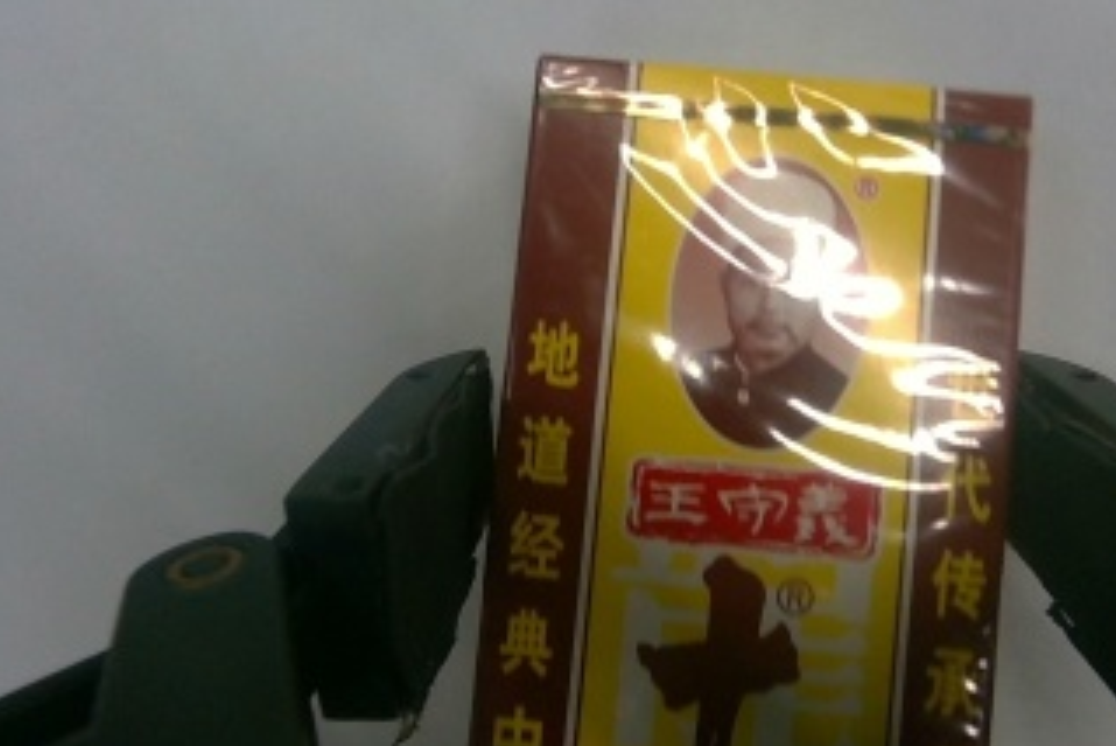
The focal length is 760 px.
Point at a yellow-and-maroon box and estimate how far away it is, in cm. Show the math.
Location: (743, 555)
Edges: (503, 415), (1005, 453)
Span in the image = √((1005 - 503)² + (453 - 415)²) = 503 px
Physical span ≈ 5.3 cm
Depth = focal length · physical span / span in the image = 760 · 5.3 / 503 = 8.0 cm
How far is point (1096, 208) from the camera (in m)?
0.113
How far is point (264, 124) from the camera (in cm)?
11.7
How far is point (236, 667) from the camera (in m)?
0.052
